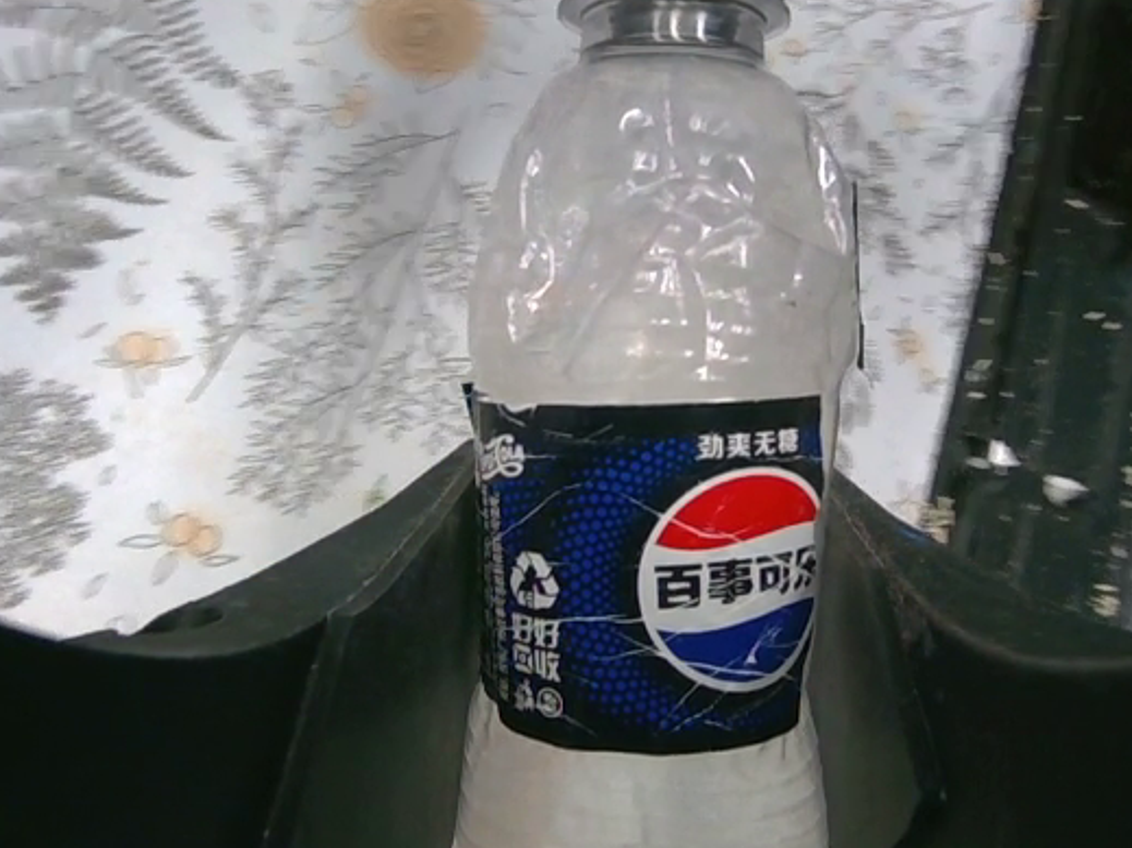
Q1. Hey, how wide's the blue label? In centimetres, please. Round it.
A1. 4

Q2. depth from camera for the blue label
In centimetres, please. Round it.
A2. 10

